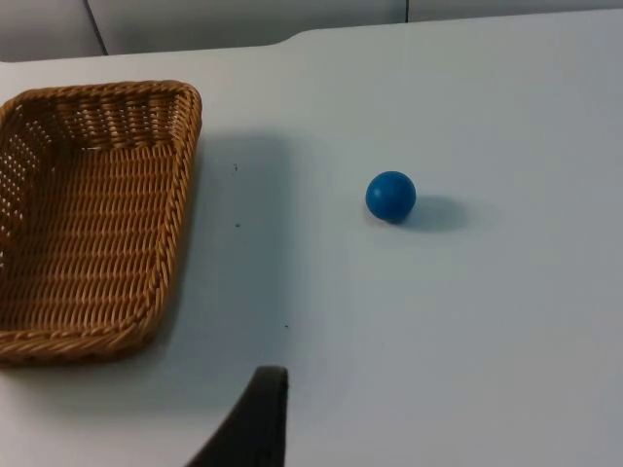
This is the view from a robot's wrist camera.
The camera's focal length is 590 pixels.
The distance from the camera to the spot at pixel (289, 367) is 426 mm.
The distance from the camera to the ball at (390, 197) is 485 mm.
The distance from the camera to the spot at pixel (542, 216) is 494 mm.
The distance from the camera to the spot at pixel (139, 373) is 433 mm.
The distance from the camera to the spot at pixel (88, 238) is 513 mm.
